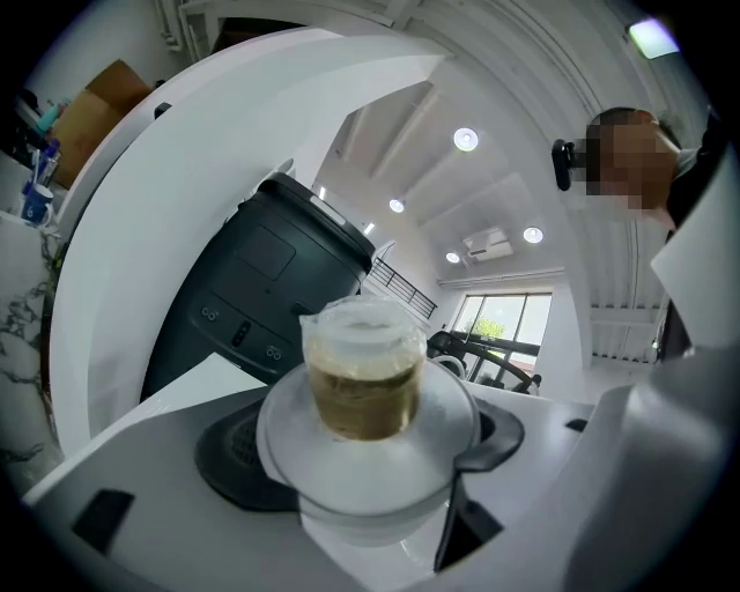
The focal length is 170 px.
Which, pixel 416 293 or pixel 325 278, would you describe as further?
pixel 416 293

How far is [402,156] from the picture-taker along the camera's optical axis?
14.631 feet

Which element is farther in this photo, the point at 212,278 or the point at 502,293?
the point at 502,293

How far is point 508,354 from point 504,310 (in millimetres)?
1430

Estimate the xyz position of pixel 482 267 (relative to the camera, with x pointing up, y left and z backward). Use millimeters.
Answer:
(959, -3828, -5223)

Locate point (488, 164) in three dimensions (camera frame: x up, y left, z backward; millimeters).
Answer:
(3276, -2982, -3229)

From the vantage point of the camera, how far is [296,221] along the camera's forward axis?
49.0 cm

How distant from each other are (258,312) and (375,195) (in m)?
6.53

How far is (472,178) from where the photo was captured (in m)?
3.79

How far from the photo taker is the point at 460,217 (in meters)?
4.94

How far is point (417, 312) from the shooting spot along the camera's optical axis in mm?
6565

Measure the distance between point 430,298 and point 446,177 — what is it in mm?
4308

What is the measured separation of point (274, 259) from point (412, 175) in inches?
236.15

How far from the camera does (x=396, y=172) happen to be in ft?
16.56

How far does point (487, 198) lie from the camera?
393.6cm

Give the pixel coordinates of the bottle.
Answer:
(361,383)

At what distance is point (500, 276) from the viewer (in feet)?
14.79

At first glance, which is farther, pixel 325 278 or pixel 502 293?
pixel 502 293
